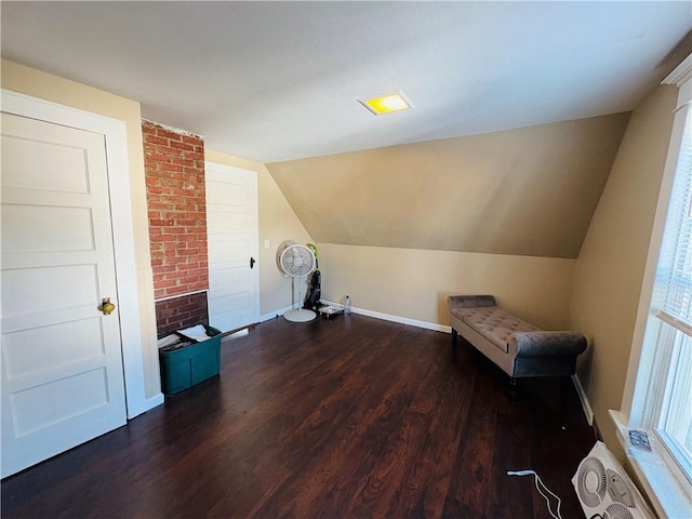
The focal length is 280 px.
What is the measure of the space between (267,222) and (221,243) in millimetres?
785

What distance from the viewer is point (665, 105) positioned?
4.91 ft

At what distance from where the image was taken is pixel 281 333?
3779mm

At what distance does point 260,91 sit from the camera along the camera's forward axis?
1.76 meters

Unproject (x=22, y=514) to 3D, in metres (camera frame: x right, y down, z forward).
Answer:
(-1.62, 1.27, 1.42)

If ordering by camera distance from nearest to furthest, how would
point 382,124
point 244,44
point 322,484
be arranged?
1. point 244,44
2. point 322,484
3. point 382,124

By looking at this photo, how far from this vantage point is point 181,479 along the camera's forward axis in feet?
5.32

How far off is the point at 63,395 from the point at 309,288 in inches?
131

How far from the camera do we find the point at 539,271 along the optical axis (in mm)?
3305

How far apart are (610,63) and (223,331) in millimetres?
4069

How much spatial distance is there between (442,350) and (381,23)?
124 inches

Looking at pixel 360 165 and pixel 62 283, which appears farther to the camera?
pixel 360 165

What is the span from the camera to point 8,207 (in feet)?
5.05

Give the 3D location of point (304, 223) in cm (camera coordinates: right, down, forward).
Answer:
(-68, -59, 463)

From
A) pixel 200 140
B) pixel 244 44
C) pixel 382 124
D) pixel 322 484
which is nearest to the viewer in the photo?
pixel 244 44

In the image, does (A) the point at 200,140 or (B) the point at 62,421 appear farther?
(A) the point at 200,140

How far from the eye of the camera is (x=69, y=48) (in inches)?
53.6

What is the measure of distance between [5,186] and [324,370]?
2584mm

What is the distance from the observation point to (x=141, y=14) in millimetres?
1113

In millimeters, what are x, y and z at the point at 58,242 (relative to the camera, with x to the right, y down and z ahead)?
(-1746, -102, 1721)

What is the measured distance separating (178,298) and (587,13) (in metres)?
3.41

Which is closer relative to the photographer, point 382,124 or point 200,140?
point 382,124

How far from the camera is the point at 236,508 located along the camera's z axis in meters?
1.45
